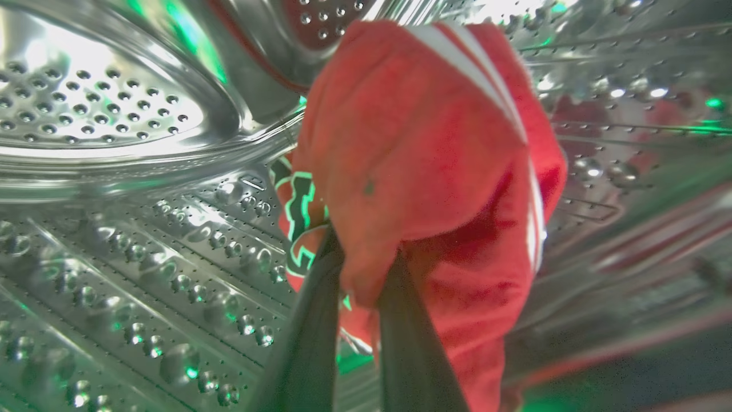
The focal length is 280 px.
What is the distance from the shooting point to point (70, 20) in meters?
0.183

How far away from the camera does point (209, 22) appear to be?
0.695ft

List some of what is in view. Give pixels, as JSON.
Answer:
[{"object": "red jersey", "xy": [429, 143]}]

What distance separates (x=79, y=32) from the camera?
0.190 m

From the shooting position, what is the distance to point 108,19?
0.626 ft

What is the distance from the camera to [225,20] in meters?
0.215

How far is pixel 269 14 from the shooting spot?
0.739ft

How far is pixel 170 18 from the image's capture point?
20.3 centimetres
